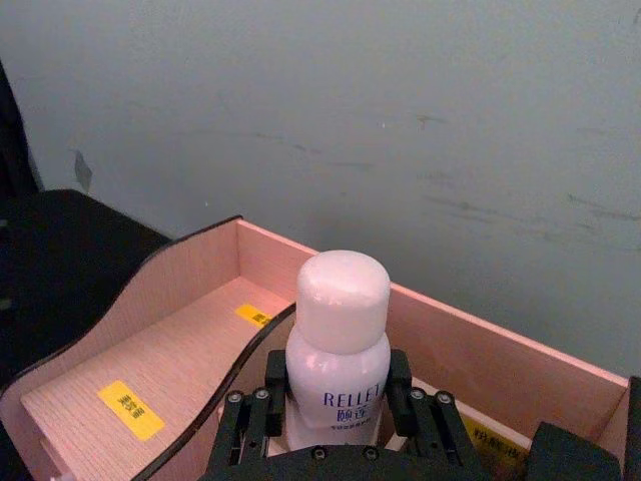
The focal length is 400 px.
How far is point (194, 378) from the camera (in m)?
0.245
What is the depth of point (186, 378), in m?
0.244
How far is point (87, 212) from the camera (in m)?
0.648
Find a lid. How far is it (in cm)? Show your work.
Position in the image: (344, 285)
Edges: (343, 251), (343, 353)
Apparent size = 353 - 251 = 102 px
Real size: about 3.7 cm
Distance = focal length * real size / apparent size = 400 * 3.7 / 102 = 14.5 cm
